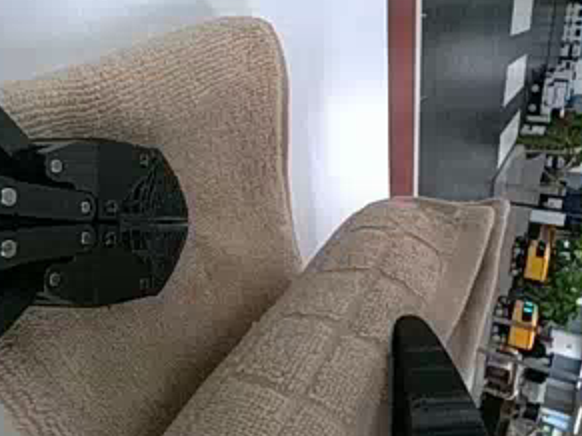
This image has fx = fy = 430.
Q: Camera-to-spot at pixel (559,35) range?
A: Approximately 275.0 inches.
Q: Range to the flat towel @ (219,105)?
A: Approximately 8.6 inches.
Q: How far away does the spot at pixel (391,225) sit from the point where this was shot?
A: Approximately 8.6 inches.
Q: Can you tell if the spot at pixel (143,123) is closer to the camera than the spot at pixel (273,293)? Answer yes or no.
A: Yes.
Q: please estimate depth for the spot at pixel (59,109)
A: Approximately 6.8 inches.
Q: Estimate the camera's range to the spot at pixel (461,37).
A: Approximately 137.9 inches.
